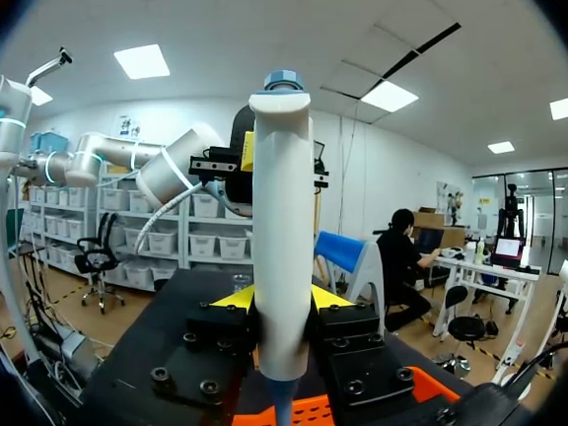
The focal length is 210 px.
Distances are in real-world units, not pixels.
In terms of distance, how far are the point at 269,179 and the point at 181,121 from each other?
9.814ft

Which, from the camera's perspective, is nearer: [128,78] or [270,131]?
[270,131]

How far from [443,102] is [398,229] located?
6.532 ft

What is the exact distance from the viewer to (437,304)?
1571 mm

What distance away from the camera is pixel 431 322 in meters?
1.51

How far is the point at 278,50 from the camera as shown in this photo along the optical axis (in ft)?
5.26

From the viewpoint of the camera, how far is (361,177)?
3039mm

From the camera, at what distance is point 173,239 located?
1.95 metres

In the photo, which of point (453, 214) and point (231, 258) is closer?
point (231, 258)

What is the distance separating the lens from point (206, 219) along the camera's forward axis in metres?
2.03

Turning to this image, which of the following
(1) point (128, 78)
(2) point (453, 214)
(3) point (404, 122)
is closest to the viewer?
(1) point (128, 78)

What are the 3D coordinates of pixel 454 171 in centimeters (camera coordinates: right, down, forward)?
(407.4, -98.9, 368.1)

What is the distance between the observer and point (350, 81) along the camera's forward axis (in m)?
2.01

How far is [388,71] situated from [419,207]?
266.2cm

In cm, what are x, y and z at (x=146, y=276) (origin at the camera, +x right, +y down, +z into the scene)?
(-151.2, 70.4, 185.2)

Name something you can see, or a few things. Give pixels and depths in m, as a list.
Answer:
- upright white pipette [282,206]: 0.078 m

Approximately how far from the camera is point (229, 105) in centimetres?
256.5

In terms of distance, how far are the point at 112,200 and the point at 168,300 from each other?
1955 mm
